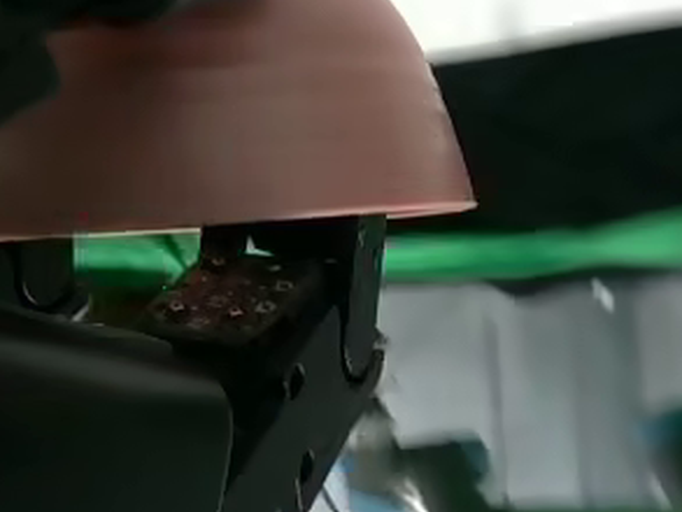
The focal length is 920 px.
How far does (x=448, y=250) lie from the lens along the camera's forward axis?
801 millimetres

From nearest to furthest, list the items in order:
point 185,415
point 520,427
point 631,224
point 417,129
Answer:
point 185,415 → point 417,129 → point 631,224 → point 520,427

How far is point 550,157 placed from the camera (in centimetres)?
78.4

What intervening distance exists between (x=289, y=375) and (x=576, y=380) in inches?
66.05

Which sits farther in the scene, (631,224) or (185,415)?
(631,224)

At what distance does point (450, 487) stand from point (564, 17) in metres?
0.900

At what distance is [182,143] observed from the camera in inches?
4.51

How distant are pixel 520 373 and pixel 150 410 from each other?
1.774 meters

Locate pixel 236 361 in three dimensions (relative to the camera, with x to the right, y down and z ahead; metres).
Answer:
(-0.013, 0.013, 0.116)

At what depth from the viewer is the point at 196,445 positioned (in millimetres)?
88

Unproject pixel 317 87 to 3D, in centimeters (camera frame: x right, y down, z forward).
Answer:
(-0.3, -2.3, 12.2)

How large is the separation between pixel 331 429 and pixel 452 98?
0.689 meters

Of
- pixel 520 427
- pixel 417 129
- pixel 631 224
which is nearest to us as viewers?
pixel 417 129

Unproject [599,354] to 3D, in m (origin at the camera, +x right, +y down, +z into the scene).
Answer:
(0.445, 0.167, 1.684)

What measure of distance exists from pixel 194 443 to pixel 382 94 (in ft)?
0.198

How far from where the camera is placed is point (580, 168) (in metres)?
0.780

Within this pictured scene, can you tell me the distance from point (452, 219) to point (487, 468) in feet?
1.899

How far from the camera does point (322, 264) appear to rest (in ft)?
0.455

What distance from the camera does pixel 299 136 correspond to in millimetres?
119

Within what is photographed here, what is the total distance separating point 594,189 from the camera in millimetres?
779

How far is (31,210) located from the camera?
0.364ft
